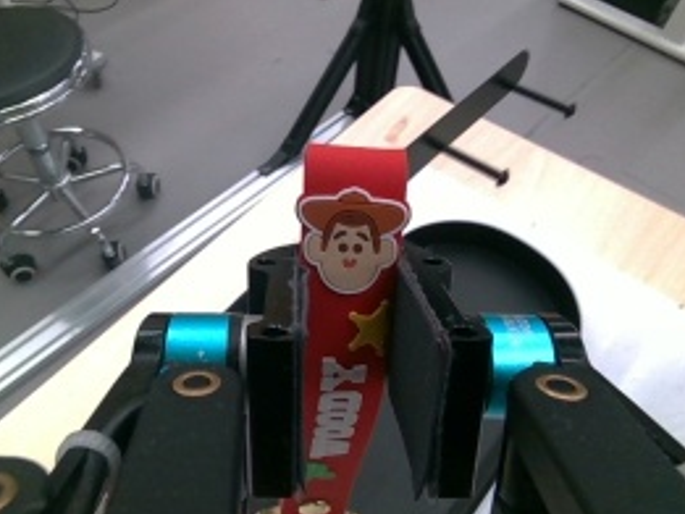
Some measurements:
Q: Depth of point (19, 74) from the viewer? I need it in millimeters.
A: about 880 mm
Q: Depth to the red strap keychain near (347, 347), please. I need it in millimeters.
A: about 101 mm
Q: Which of the two, point (35, 399) or point (583, 504), is further from the camera?
A: point (35, 399)
Q: How far back from the lens is point (237, 22)? I need it in millimeters.
A: about 1800 mm
